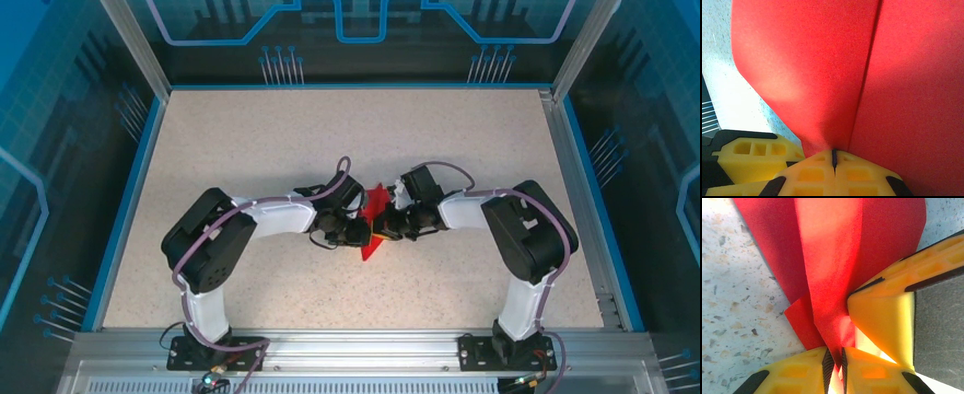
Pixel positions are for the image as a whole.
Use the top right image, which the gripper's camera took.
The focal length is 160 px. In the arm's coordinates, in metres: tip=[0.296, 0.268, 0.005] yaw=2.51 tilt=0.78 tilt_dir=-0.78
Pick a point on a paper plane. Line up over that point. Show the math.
Paper plane: pixel (824, 73)
Going straight down, the gripper lands at: (836, 158)
Gap right in the picture ≈ -0.001 m
Gap up in the picture ≈ 0.051 m
Picture right, in the arm's axes = (cos(yaw), sin(yaw)) = (cos(2.51), sin(2.51)) = (-0.807, 0.590)
Picture up, in the arm's axes = (-sin(yaw), cos(yaw)) = (-0.590, -0.807)
Move = gap right · picture right + gap up · picture up = -0.001 · (-0.807, 0.590) + 0.051 · (-0.590, -0.807) = (-0.029, -0.042) m
New position = tip + move = (0.296, 0.268) + (-0.029, -0.042) = (0.267, 0.226) m
Length of the move = √((-0.029)² + (-0.042)²) = 0.051 m
Already lined up (within 0.02 m)? 0.051 ≥ 0.02, so no
